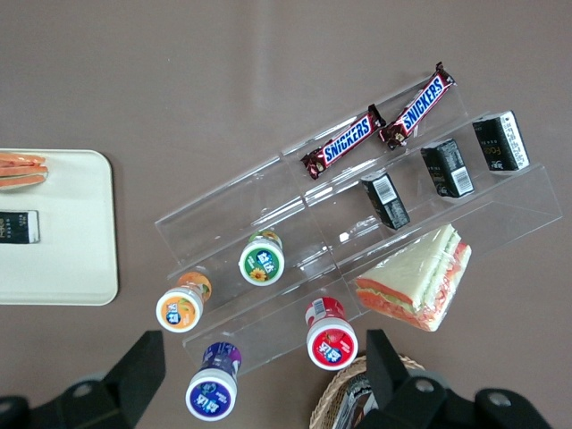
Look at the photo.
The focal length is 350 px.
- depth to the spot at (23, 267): 592mm
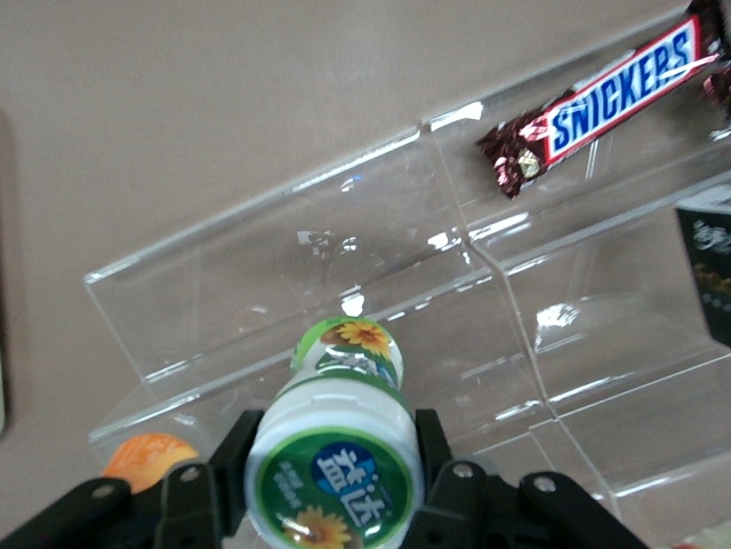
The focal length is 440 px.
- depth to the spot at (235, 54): 277mm
